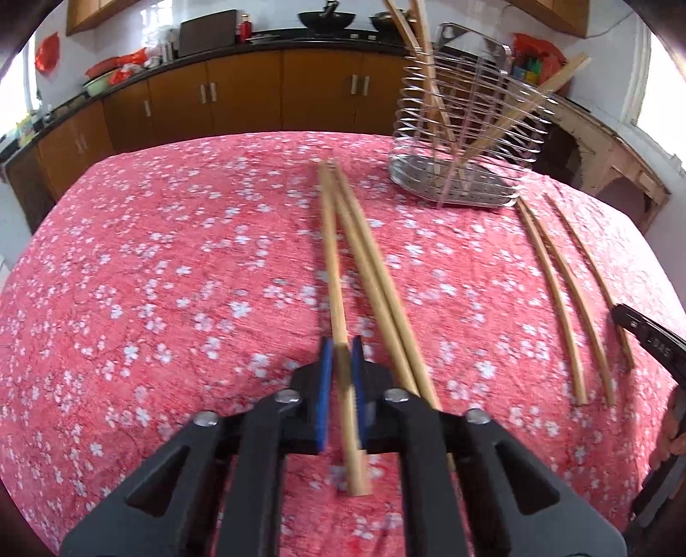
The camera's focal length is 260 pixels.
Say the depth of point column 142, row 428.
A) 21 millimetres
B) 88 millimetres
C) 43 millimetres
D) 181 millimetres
B
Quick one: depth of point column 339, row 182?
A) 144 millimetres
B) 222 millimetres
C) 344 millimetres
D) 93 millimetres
B
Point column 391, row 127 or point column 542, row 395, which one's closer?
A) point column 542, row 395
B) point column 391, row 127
A
